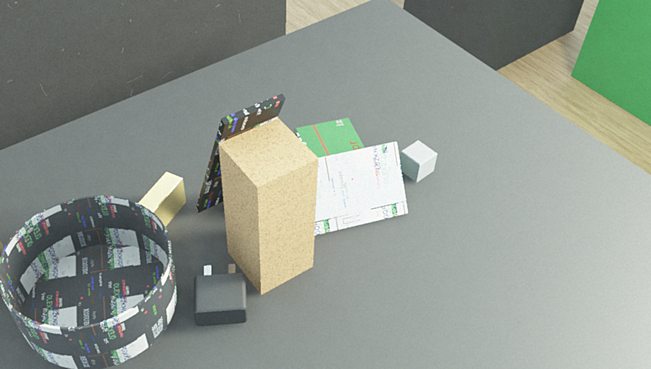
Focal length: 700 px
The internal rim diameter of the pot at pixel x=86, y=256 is 14 centimetres.
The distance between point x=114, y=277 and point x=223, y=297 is 11 centimetres.
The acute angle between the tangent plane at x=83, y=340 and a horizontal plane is 89 degrees.
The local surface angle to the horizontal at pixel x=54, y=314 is 0 degrees.
